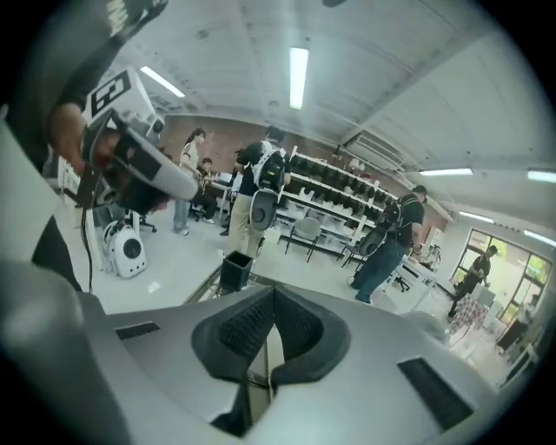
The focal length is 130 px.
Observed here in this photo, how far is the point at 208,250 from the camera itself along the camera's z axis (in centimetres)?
169.7

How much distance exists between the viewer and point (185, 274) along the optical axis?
1174mm

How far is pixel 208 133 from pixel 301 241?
3861 millimetres

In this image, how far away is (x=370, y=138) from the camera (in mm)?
2039

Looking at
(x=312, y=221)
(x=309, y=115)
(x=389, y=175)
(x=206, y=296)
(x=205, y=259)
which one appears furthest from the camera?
(x=389, y=175)

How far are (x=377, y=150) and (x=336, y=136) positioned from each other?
3.700 ft

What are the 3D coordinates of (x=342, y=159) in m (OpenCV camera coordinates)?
(1.474, -1.343, 2.579)

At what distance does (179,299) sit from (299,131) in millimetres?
3794

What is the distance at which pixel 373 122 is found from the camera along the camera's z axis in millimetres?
1754

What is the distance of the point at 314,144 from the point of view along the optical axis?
297.0cm

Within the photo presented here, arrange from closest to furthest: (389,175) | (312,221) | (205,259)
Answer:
1. (205,259)
2. (312,221)
3. (389,175)

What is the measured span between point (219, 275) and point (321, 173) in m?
2.631

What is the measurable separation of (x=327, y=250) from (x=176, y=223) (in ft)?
10.580

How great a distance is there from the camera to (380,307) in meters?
1.427

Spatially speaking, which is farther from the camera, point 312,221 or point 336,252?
point 336,252

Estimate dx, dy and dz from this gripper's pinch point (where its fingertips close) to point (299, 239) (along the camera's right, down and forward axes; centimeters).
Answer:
(51.8, 37.6, 275.3)

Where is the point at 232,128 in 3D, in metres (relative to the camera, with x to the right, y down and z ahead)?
(-1.174, -2.469, 3.014)

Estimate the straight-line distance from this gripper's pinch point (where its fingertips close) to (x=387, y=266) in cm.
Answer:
195.6

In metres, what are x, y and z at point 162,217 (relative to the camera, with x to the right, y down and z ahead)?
(-2.090, -0.043, 1.962)

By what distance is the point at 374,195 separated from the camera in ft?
8.104

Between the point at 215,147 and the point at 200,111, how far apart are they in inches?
52.33

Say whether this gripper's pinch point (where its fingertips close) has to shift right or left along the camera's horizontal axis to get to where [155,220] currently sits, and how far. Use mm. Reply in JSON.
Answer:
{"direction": "left", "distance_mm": 2078}

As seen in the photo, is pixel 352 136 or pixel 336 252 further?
pixel 336 252

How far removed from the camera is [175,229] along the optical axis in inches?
70.14

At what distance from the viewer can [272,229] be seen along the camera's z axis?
2.680 metres

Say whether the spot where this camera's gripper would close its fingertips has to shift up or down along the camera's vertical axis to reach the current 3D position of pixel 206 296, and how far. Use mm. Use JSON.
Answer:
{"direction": "down", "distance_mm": 218}

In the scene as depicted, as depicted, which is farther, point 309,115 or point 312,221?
point 309,115
